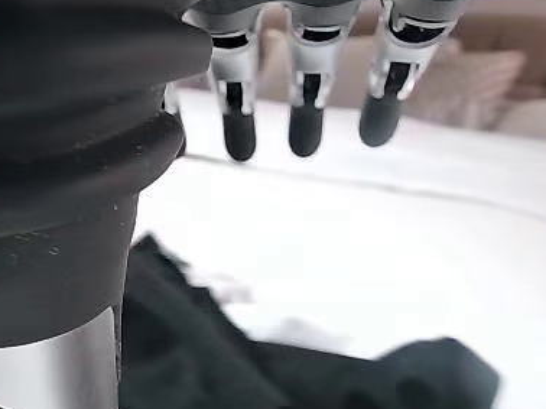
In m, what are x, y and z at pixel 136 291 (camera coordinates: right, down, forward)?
(-0.083, 0.053, 0.267)

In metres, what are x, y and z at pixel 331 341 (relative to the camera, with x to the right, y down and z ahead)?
(0.036, 0.085, 0.277)

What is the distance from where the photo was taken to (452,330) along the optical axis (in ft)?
1.03

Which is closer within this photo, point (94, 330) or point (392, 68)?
point (94, 330)

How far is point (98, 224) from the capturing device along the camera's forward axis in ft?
0.24

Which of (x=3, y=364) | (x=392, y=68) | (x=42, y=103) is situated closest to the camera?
(x=42, y=103)

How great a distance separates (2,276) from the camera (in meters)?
0.07

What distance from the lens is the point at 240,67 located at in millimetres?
151

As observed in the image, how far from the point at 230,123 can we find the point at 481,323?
257mm

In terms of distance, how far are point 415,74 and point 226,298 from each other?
0.649 ft

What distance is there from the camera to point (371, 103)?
0.17 meters

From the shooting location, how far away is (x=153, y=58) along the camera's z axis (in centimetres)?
6.3

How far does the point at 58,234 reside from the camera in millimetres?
71

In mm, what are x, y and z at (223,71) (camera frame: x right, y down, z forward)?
(-16, -42, 151)

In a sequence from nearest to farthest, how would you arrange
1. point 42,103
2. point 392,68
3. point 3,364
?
1. point 42,103
2. point 3,364
3. point 392,68

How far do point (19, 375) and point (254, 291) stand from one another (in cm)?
24.8

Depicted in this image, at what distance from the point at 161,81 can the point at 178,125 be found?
0.01 m

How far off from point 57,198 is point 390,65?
0.402 feet

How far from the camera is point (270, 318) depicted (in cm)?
28.9

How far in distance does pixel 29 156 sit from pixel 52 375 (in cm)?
4.6

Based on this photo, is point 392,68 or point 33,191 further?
point 392,68

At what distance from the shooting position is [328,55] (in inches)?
5.90

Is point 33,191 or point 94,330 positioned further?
point 94,330
